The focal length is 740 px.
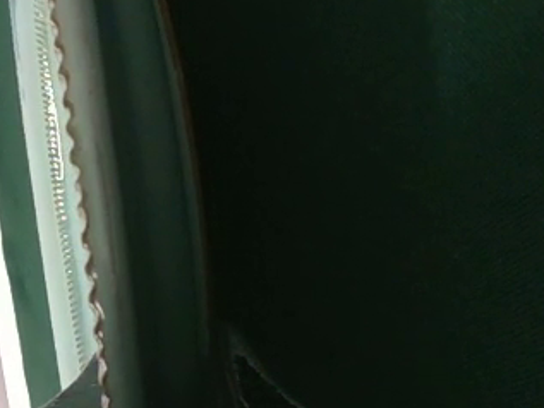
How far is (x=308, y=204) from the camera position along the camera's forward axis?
0.397 ft

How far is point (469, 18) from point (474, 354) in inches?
1.61

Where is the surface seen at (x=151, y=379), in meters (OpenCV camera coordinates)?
(-0.015, 0.022, 0.090)

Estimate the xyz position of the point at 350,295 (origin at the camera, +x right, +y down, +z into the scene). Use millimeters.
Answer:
(12, 14, 116)

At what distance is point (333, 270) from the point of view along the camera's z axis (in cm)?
11.9

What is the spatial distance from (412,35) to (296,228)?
0.135 ft

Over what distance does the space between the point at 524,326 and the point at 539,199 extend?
0.050ft

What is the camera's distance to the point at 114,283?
3.37 inches

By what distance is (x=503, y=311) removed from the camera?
0.091m

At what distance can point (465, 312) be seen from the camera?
0.316ft

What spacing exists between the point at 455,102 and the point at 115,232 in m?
0.043

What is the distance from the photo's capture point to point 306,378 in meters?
0.132

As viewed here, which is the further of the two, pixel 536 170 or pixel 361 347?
pixel 361 347

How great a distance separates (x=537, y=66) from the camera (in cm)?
8.1

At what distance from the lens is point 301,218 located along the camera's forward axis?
4.84 inches

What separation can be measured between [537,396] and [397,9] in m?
0.049

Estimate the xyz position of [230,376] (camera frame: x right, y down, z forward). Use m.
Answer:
(-0.006, 0.026, 0.111)

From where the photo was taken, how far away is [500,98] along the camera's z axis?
86 mm

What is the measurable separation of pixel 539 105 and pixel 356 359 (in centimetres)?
5.3
